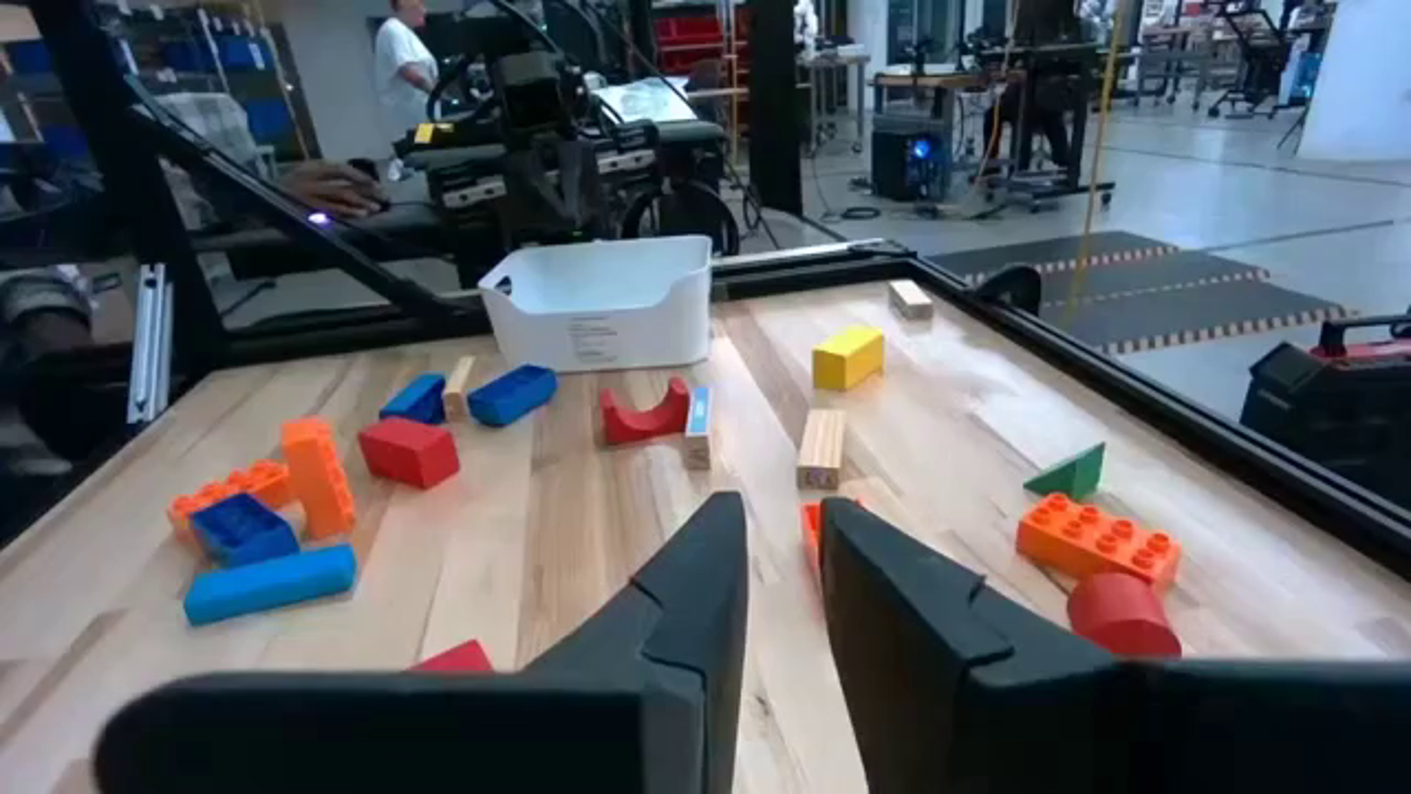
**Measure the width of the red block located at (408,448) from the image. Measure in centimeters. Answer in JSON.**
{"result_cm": 4}

